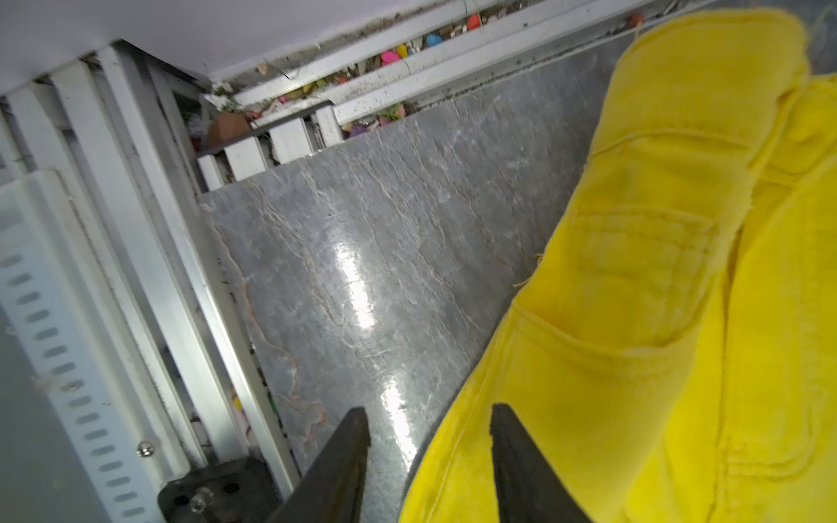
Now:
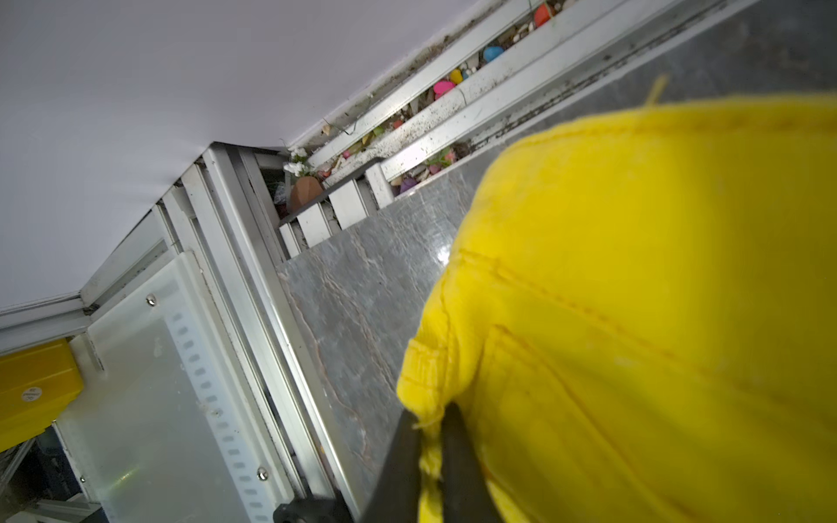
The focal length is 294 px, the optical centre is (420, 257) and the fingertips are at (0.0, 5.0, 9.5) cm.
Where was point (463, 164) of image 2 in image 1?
[417, 115]
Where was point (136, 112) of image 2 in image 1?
out of view
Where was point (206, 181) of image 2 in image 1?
[97, 86]
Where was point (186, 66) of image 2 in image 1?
out of view
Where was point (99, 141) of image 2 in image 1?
out of view
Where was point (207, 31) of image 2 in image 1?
out of view
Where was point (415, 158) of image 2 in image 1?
[369, 107]
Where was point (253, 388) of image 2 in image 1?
[142, 344]
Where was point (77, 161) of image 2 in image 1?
out of view
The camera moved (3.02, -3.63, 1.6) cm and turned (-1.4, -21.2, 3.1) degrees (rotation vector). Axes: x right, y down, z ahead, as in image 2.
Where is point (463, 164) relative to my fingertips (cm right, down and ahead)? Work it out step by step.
Match in image 1: (417, 115)
Lens distortion: small
Corrected for the turn = (417, 115) rotated by (1.4, 21.2, -3.1) degrees = (522, 94)
Disparity in y = 94 - 164 = -70 px
Pixels from centre = 94 - 257 = -163 px
Depth = (focal length * move down - pixels from centre * move ahead) / disparity = (294 * (-3.63) - (-163) * 1.6) / (-70) = (-1067.22 - (-260.8)) / (-70) = -806.42 / (-70) = 11.5 cm
Right of the camera ~ 1.7 cm
Down from the camera ~ -3.4 cm
From the fingertips = (right, down, depth) - fingertips = (1.7, -3.4, 11.5) - (0.0, 5.0, 9.5) = (1.7, -8.4, 2.0) cm
Is that point where the fingertips would close? no
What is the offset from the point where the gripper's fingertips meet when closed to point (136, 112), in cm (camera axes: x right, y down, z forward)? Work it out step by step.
Match in image 1: out of view, so can't triangulate
Estimated depth ~ 13.3 cm
Right of the camera ~ -12.9 cm
Down from the camera ~ -6.2 cm
From the fingertips = (right, down, depth) - fingertips = (-12.9, -6.2, 13.3) - (0.0, 5.0, 9.5) = (-12.9, -11.2, 3.8) cm
Is that point where the fingertips would close? no
